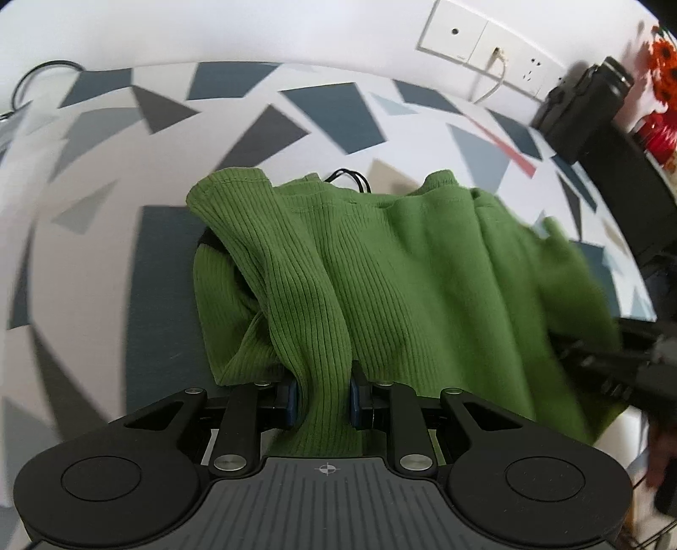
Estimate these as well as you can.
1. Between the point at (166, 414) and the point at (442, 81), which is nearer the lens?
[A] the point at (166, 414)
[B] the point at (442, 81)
A
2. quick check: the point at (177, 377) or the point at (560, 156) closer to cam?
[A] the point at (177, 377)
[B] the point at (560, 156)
A
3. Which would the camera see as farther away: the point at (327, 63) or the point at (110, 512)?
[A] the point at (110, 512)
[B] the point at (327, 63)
B
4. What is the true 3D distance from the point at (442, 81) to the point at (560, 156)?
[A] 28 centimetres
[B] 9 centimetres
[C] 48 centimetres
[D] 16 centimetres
A
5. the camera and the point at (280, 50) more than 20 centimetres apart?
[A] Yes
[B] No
A
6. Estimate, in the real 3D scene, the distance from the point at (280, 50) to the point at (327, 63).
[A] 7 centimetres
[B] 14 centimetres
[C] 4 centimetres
A
